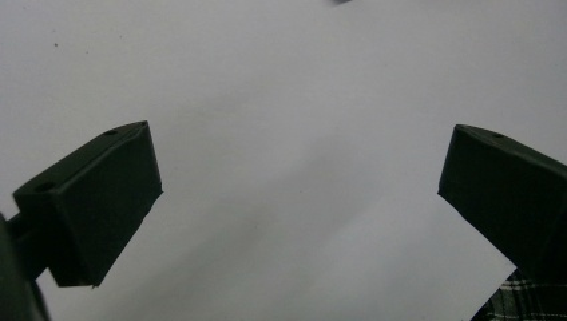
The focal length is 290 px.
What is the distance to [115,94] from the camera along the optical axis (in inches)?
7.00

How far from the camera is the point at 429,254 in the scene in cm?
15.6

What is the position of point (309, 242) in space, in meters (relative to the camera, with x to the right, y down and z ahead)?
(0.013, 0.043, 0.152)

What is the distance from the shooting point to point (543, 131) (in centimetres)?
20.7

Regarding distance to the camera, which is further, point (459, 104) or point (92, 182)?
point (459, 104)

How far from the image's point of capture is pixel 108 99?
17.6cm

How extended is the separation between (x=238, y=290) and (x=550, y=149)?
227 mm

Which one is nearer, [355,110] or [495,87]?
[355,110]

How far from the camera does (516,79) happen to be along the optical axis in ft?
0.748

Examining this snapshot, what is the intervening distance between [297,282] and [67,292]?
104 millimetres

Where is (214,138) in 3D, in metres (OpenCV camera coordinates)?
(-0.041, -0.013, 0.172)

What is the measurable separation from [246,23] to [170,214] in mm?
152

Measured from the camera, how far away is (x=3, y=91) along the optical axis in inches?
6.65

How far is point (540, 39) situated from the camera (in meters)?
0.254

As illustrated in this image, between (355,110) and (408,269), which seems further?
(355,110)

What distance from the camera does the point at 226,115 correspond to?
0.181 m
